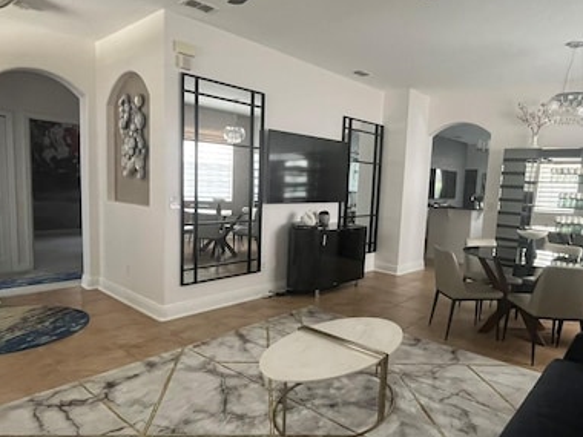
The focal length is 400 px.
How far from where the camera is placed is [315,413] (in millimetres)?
2351

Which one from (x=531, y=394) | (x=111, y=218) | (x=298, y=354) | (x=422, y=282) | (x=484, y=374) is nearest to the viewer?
(x=531, y=394)

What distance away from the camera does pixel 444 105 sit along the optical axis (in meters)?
6.09

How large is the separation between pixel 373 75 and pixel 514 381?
403 centimetres

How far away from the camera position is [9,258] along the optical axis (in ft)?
17.8

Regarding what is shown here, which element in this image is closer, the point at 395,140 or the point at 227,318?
the point at 227,318

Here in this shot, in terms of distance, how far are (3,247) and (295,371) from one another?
4.97 m

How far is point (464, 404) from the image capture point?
243 centimetres

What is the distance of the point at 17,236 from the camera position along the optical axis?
545 centimetres

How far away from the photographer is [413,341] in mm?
3455

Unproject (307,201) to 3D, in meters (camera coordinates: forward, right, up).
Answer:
(5.14, 0.23, 0.21)

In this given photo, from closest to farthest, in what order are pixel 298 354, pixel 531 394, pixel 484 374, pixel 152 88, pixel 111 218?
pixel 531 394
pixel 298 354
pixel 484 374
pixel 152 88
pixel 111 218

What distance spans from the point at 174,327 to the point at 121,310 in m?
0.77

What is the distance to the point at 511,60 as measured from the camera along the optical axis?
426 centimetres

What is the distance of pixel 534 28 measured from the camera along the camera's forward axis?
11.1 feet

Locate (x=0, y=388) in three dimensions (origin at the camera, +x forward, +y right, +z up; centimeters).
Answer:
(260, -180, -107)

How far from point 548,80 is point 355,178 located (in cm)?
279

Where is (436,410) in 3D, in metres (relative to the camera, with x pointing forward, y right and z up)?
(2.36, 0.90, -1.18)

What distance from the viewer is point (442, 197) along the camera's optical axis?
30.9ft

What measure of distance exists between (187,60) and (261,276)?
2.42 meters

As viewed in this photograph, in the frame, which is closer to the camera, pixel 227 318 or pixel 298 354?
pixel 298 354

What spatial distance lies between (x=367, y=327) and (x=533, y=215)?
3.79m

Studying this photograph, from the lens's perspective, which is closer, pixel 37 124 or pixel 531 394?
pixel 531 394
